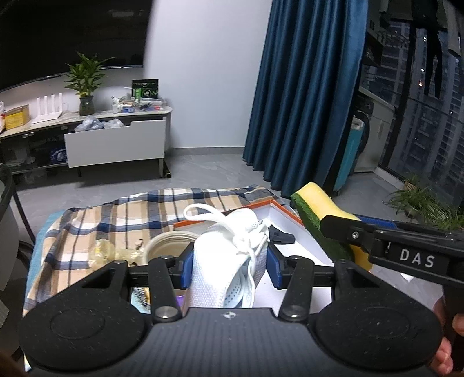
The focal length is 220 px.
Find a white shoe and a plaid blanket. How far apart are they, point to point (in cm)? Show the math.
White shoe: at (229, 254), depth ≈ 11.7 cm
Plaid blanket: at (126, 220), depth ≈ 42.5 cm
Offset in the image plane ≈ 22.5 cm
Depth offset = 42.5 - 11.7 = 30.8 cm
Distance = √(offset in the image plane² + depth offset²) = √(22.5² + 30.8²) = 38.1 cm
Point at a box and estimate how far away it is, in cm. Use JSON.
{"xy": [145, 88], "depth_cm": 127.3}
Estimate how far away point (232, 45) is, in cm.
138.5
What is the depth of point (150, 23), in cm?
107.7
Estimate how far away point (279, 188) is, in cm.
147.2
